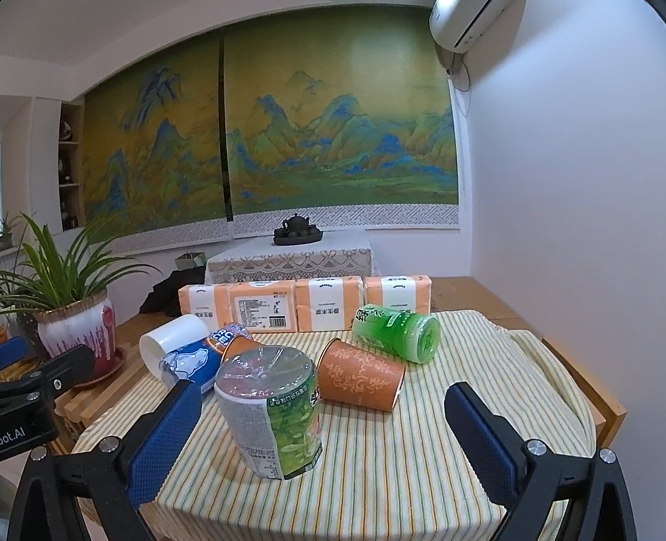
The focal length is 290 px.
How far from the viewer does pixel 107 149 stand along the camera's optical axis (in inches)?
68.12

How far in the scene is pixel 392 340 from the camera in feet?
1.245

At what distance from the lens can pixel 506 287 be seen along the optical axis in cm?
131.5

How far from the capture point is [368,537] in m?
0.147

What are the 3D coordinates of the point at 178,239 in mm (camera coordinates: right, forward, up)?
(-1089, 1876, 237)

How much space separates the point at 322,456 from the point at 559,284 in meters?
1.079

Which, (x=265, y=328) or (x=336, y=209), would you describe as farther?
(x=336, y=209)

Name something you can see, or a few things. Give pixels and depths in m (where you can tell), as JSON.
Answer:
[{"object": "green cup", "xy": [396, 332], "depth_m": 0.375}, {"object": "orange cup", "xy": [361, 381], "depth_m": 0.277}, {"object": "white wall", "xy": [582, 206]}, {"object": "striped tablecloth", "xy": [415, 467], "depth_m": 0.210}, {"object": "green-labelled cup", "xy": [270, 415], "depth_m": 0.183}]

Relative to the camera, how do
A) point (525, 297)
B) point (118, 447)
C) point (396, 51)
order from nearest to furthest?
point (118, 447) → point (525, 297) → point (396, 51)

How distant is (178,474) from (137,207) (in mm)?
2226

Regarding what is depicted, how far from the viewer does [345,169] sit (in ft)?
5.709

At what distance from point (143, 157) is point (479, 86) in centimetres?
228.7

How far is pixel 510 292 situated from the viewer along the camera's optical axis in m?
1.280

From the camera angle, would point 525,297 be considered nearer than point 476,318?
No

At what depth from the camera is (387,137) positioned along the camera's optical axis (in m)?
1.668

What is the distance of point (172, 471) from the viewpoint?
0.652 ft

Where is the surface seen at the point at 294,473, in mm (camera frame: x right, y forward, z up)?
(-32, 206, -172)

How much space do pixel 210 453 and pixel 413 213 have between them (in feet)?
5.751
